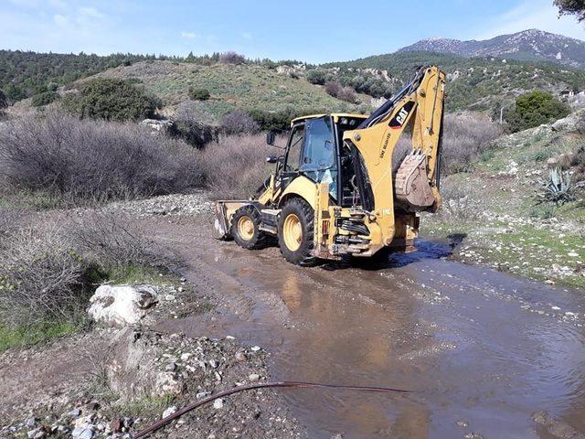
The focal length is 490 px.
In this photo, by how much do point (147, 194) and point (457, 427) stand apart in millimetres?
15965

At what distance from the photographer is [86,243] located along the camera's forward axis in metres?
7.54

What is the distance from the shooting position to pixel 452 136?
77.4 ft

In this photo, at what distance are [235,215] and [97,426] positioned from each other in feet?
23.4

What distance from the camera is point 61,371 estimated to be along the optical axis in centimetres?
484

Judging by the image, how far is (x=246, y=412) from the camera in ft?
12.7

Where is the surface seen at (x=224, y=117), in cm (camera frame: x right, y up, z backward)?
(-384, 574, -2738)

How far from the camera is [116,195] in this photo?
16.9 meters

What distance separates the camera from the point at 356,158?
7.71 meters

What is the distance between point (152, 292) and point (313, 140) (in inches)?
158

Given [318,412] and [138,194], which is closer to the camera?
[318,412]

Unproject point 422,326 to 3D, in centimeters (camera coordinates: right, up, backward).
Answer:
(157, -128, -585)

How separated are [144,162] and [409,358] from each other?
15.0 meters

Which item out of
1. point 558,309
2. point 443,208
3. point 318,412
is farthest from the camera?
point 443,208

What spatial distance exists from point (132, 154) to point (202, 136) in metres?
8.03

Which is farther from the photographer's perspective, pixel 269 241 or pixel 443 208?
pixel 443 208

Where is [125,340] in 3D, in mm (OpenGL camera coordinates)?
(-1708, -1240, -4977)

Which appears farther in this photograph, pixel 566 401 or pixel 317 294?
pixel 317 294

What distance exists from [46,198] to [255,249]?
347 inches

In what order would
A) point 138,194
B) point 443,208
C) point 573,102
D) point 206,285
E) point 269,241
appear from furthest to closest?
1. point 573,102
2. point 138,194
3. point 443,208
4. point 269,241
5. point 206,285

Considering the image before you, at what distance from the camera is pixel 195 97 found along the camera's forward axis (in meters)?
36.2

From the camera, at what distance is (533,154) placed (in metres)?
19.0

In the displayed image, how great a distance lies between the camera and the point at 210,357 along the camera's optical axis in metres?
4.66
